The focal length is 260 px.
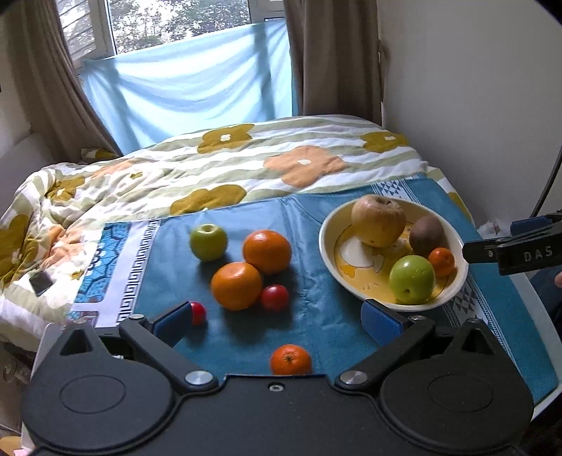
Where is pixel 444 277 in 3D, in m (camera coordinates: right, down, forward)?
(0.213, 0.044, 0.281)

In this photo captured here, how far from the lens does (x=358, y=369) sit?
0.217ft

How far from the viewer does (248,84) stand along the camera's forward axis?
1366 mm

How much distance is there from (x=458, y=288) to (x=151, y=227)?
47.8 cm

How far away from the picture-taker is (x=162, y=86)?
126.2 centimetres

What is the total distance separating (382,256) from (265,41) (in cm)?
148.5

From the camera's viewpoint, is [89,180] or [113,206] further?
[89,180]

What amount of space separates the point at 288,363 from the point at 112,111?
1768mm

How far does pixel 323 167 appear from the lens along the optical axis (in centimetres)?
88.6

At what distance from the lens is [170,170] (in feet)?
3.336

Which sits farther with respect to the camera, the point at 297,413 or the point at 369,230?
the point at 369,230

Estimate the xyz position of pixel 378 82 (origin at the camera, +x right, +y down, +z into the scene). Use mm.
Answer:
(574, -904, 1195)

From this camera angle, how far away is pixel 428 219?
1.043 ft

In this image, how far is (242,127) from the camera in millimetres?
1183

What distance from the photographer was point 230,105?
4.683 ft

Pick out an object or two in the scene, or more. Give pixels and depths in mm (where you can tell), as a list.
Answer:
- yellow bowl (328, 253): 317 mm
- flowered quilt (224, 164): 967 mm
- blue cloth (326, 312): 281 mm
- curtained window (175, 21)

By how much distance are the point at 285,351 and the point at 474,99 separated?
3.363ft
